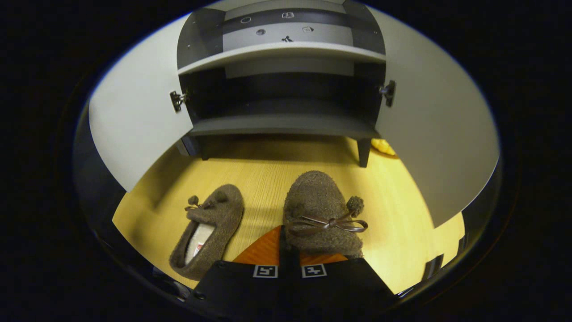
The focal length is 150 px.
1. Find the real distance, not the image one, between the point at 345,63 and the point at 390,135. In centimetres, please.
~38.9 centimetres
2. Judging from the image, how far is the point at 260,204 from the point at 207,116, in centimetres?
~34.2 centimetres
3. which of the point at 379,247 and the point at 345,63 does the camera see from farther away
the point at 345,63
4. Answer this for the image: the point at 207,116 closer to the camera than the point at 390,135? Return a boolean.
false
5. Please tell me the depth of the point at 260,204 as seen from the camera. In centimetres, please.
~27.1 centimetres
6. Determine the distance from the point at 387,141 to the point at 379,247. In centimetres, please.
~21.5 centimetres
